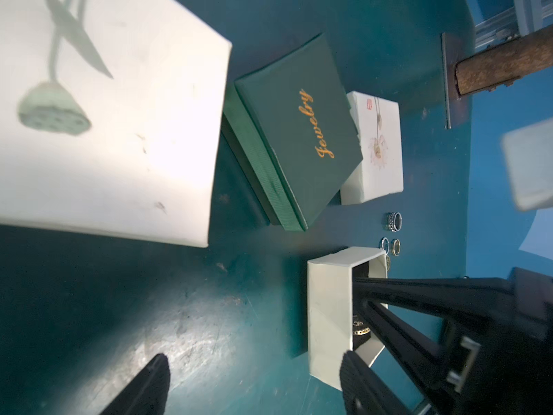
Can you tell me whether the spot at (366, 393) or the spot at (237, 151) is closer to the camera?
The spot at (366, 393)
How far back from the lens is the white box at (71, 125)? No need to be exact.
Around 66 mm
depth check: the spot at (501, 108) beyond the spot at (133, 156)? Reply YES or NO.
YES
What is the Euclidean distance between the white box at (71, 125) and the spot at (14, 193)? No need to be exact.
Around 23 mm
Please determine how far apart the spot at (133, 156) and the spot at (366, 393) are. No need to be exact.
Around 103 mm
